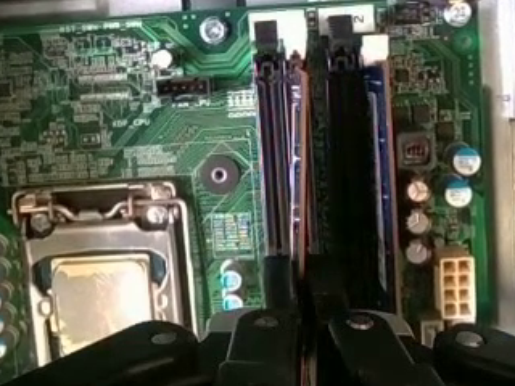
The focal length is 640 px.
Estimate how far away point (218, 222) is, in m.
0.194
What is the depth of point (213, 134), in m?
0.191
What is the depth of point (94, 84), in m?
0.191
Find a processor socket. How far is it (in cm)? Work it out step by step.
Location: (110, 267)
Edge pixels: (30, 277), (189, 252)
Span in the image = √((189 − 30)² + (277 − 252)²) = 161 px
Real span ≈ 4.9 cm
Depth = focal length × real span ÷ span in the image = 640 × 4.9 ÷ 161 = 19.5 cm
